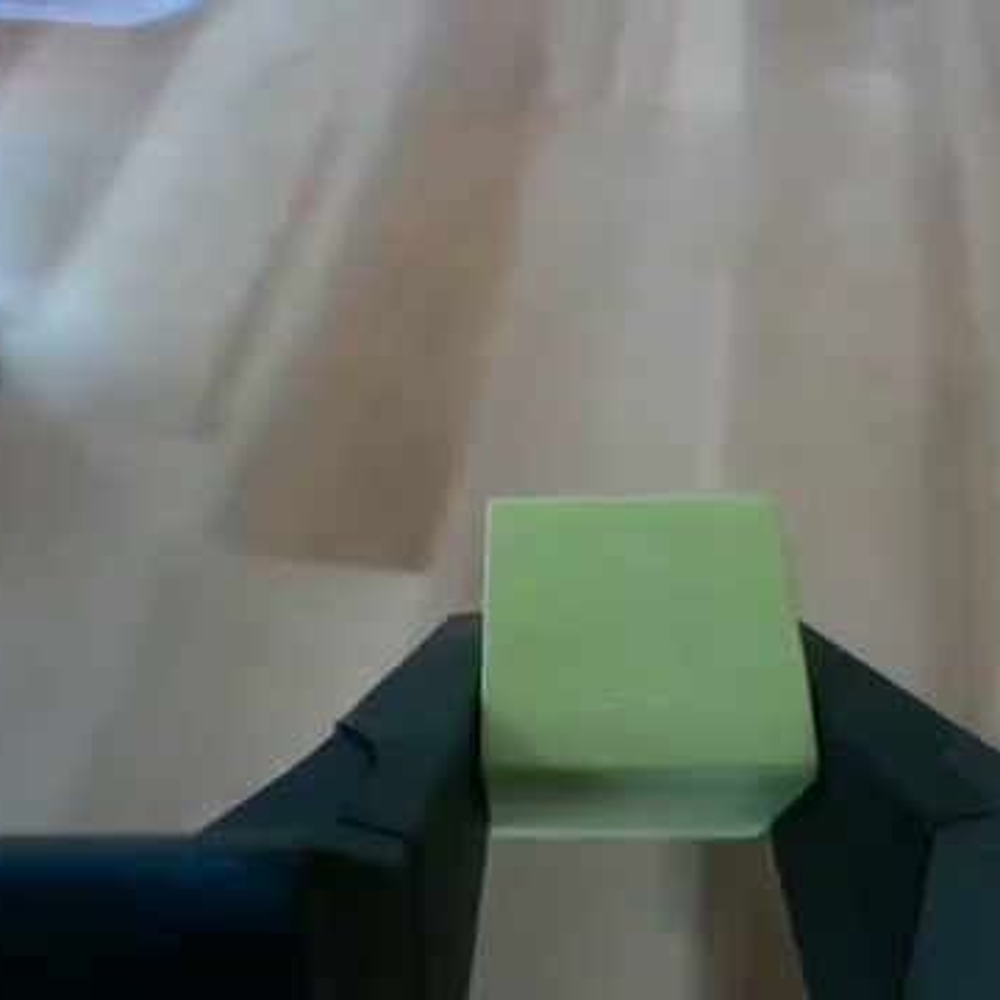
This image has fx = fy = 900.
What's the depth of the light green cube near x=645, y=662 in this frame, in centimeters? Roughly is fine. Somewhere near 8 cm.
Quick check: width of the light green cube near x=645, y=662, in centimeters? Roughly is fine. About 3 cm.
